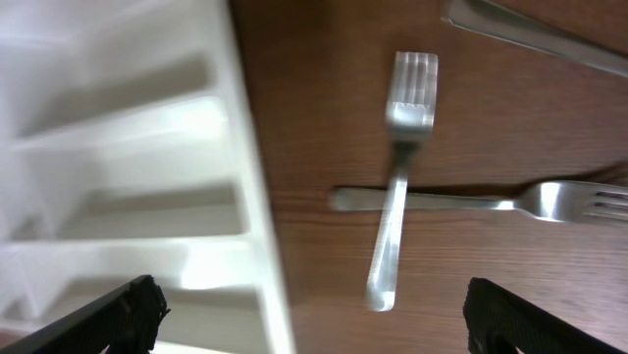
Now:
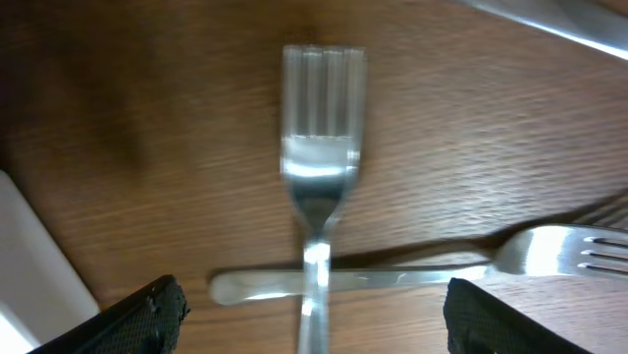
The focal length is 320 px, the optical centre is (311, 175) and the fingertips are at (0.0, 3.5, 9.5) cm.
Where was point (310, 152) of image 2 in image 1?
[404, 112]
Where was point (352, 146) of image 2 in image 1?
[427, 112]
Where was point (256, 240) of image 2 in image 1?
[365, 168]
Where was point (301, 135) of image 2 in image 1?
[398, 102]
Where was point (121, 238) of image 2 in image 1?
[291, 158]
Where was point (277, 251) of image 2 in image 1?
[375, 177]
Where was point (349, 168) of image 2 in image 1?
[425, 124]
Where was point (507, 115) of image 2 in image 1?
[528, 104]
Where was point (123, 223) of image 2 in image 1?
[294, 149]
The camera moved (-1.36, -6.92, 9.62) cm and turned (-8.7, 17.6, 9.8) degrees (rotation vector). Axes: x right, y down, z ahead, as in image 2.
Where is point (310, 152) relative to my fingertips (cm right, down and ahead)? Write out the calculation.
In image 1: (404, 112)
Lens distortion: small
Corrected for the turn = (404, 112) rotated by (8.7, -17.6, -9.8) degrees = (289, 56)
Parallax in y = 56 − 152 = -96 px
Pixels from centre = 56 − 175 = -119 px
Depth = (focal length × move down − pixels from centre × move ahead) ÷ parallax = (320 × (-6.92) − (-119) × 9.62) ÷ (-96) = (-2214.4 − (-1144.78)) ÷ (-96) = -1069.62 ÷ (-96) = 11.1 cm
Right of the camera = (x − centre x) × depth ÷ focal length = (310 − 311) × 11.1 ÷ 320 = 0.0 cm
Down from the camera = (y − centre y) × depth ÷ focal length = (152 − 175) × 11.1 ÷ 320 = -0.8 cm
From the fingertips = (right, down, depth) − fingertips = (0.0, -0.8, 11.1) − (0.0, 3.5, 9.5) = (0.0, -4.3, 1.6) cm
Would the fingertips close on that exact spot? no
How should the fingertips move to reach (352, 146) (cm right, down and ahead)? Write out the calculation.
In image 1: (427, 112)
Lens distortion: small
Corrected for the turn = (427, 112) rotated by (8.7, -17.6, -9.8) degrees = (311, 54)
Parallax in y = 54 − 146 = -92 px
Pixels from centre = 54 − 175 = -121 px
Depth = (focal length × move down − pixels from centre × move ahead) ÷ parallax = (320 × (-6.92) − (-121) × 9.62) ÷ (-92) = (-2214.4 − (-1164.02)) ÷ (-92) = -1050.38 ÷ (-92) = 11.4 cm
Right of the camera = (x − centre x) × depth ÷ focal length = (352 − 311) × 11.4 ÷ 320 = 1.5 cm
Down from the camera = (y − centre y) × depth ÷ focal length = (146 − 175) × 11.4 ÷ 320 = -1.0 cm
From the fingertips = (right, down, depth) − fingertips = (1.5, -1.0, 11.4) − (0.0, 3.5, 9.5) = (1.5, -4.5, 1.9) cm
Would the fingertips close on that exact spot? no
